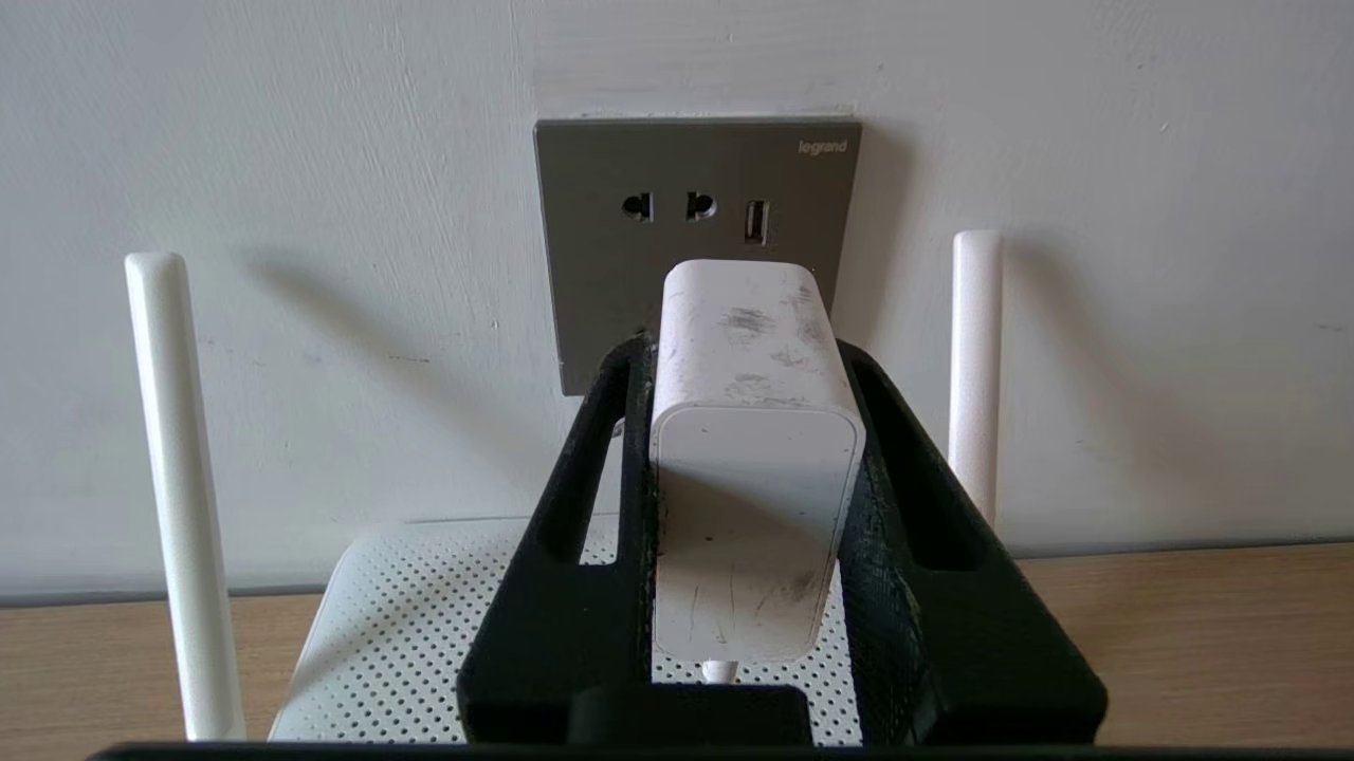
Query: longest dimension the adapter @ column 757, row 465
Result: 7.0cm
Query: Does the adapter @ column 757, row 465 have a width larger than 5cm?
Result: no
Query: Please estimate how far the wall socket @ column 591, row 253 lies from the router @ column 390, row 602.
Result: 14.0cm
